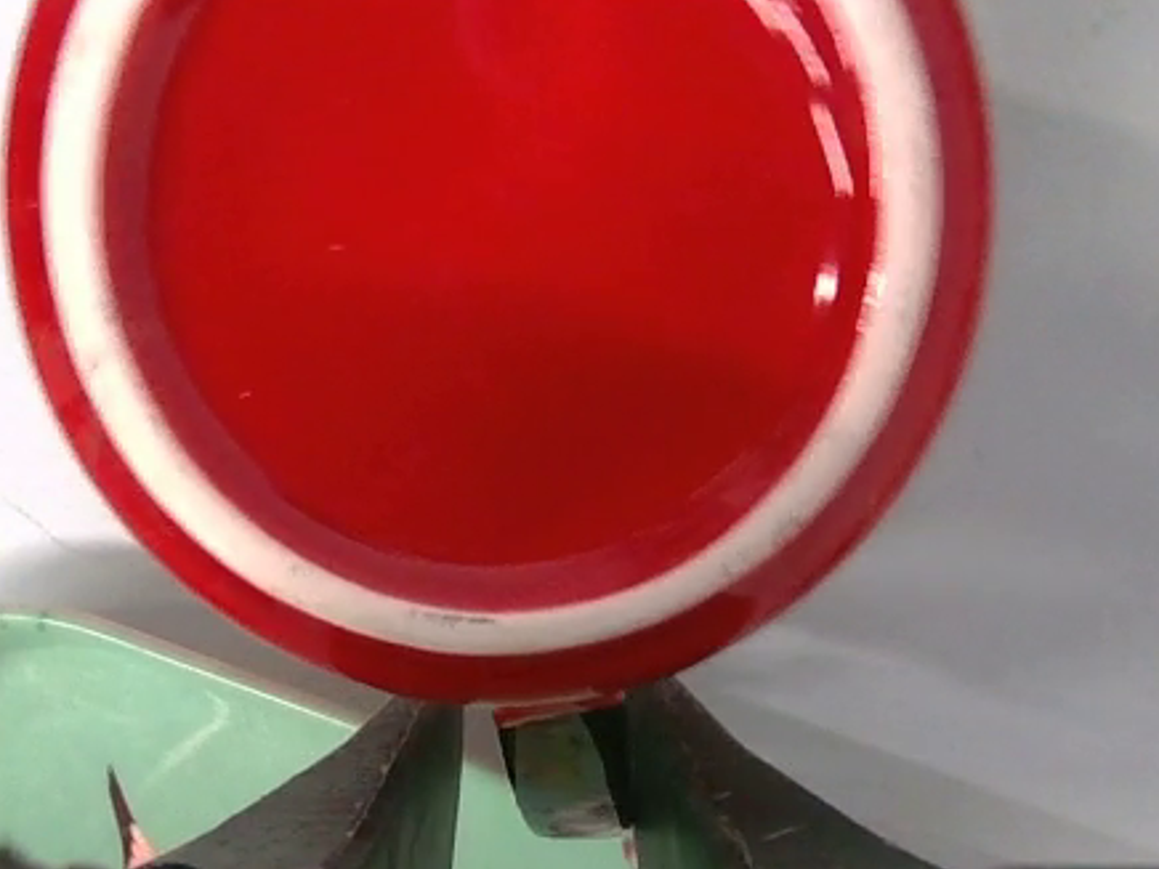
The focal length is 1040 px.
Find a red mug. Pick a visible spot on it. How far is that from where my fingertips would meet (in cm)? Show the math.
Where the fingertips would meet: at (540, 684), depth ≈ 14.9 cm
Red mug: at (498, 288), depth ≈ 8.4 cm
Ahead = object depth − fingertip depth = 8.4 − 14.9 = -6.5 cm
Right of the fingertips ≈ -0.3 cm
Down from the fingertips ≈ -3.9 cm
Straight-line distance = √(ahead² + right² + down²) = √((-6.5)² + (-0.3)² + (-3.9)²) = 7.6 cm
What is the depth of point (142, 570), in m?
0.17
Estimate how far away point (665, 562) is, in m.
0.09
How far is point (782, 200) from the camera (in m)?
0.08
